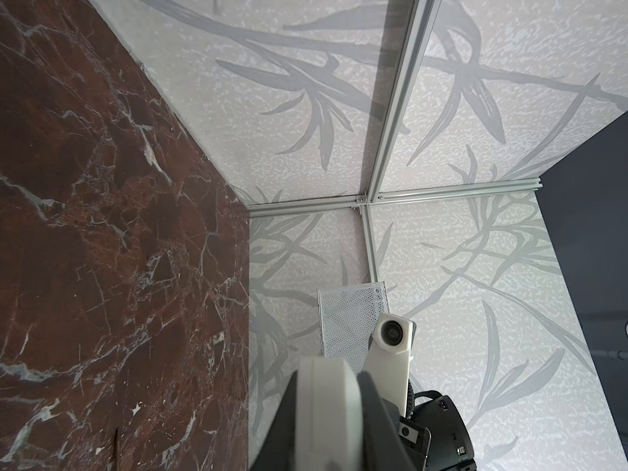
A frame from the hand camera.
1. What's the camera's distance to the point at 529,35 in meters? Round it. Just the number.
0.39
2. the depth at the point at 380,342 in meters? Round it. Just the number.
0.25
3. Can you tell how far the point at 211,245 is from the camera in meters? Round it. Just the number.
0.54
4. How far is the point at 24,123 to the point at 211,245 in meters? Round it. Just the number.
0.33
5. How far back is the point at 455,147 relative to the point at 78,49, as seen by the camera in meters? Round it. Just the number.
0.36
